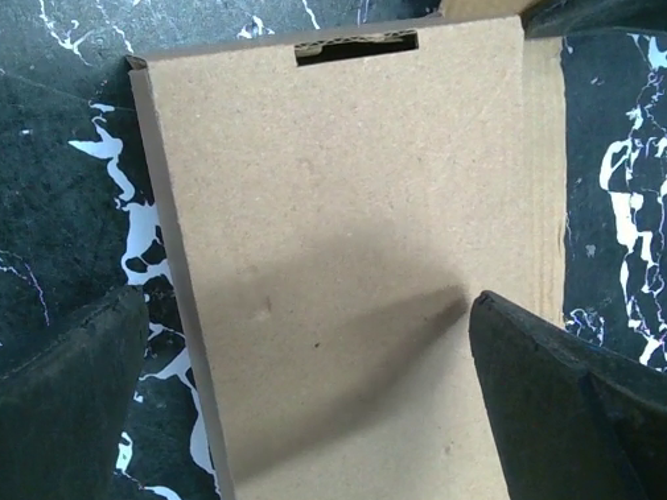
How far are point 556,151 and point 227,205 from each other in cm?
14.2

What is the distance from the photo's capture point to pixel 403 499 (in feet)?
0.544

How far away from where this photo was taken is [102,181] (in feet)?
0.520

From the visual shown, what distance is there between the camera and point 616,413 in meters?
0.080

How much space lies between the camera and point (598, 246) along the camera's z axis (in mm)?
245

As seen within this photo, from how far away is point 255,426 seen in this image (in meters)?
0.140

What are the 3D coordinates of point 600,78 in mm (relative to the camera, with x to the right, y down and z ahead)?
(103, -66, 220)

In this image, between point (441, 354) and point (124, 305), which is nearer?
point (124, 305)

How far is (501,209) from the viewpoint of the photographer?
0.493 ft

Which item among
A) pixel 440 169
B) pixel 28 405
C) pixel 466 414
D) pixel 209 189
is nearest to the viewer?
pixel 28 405

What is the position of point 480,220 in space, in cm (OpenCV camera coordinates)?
(3.8, -0.8, 14.9)

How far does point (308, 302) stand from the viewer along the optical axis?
0.136 m

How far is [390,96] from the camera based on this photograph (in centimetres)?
12.9

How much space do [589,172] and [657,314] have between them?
8.9 cm

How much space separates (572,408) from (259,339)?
0.069 metres

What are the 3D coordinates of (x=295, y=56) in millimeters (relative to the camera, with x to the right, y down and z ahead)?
(-8, -41, 118)

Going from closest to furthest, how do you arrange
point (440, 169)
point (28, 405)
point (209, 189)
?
point (28, 405)
point (209, 189)
point (440, 169)

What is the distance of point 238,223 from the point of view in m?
0.124

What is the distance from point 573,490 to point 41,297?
0.141 meters

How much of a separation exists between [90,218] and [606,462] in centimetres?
13.8

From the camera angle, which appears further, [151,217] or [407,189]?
[151,217]

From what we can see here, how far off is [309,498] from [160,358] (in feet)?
0.209
